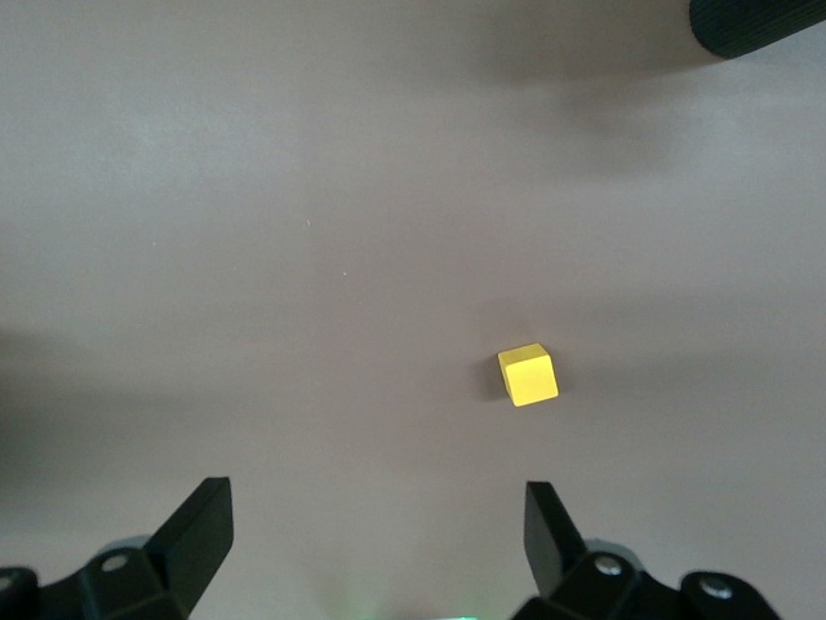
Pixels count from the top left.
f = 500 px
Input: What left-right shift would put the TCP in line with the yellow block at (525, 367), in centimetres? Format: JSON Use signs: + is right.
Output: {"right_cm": 12.9}
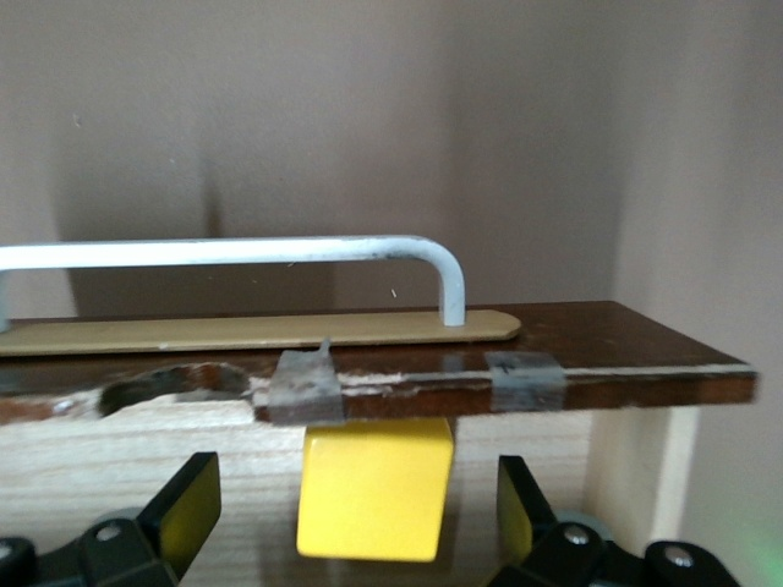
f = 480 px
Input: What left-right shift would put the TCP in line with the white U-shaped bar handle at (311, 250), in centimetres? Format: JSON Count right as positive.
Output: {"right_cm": -1.7}
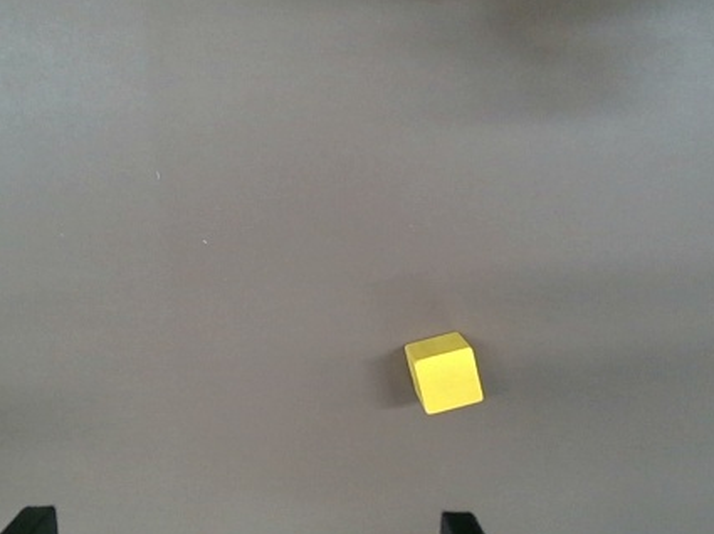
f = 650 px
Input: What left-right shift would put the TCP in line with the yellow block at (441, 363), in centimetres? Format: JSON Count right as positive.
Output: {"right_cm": 12.9}
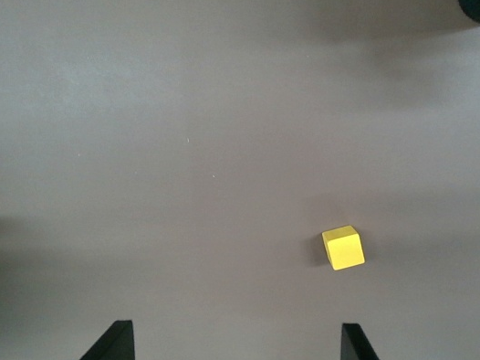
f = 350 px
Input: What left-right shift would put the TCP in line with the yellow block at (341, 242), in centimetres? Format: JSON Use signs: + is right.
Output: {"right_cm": 12.9}
